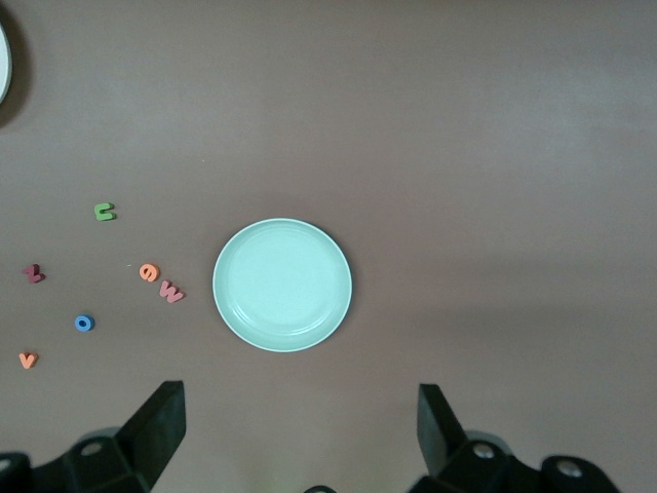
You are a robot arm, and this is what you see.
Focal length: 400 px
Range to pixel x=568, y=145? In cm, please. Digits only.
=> 54.7
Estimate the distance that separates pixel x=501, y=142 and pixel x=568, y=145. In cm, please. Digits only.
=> 9.4
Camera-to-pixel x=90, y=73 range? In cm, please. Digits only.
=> 53.9
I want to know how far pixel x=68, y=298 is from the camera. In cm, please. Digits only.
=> 60.2
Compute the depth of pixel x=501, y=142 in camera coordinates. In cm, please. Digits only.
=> 54.8
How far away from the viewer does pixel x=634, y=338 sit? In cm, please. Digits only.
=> 59.9
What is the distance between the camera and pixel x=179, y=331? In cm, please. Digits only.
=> 60.9
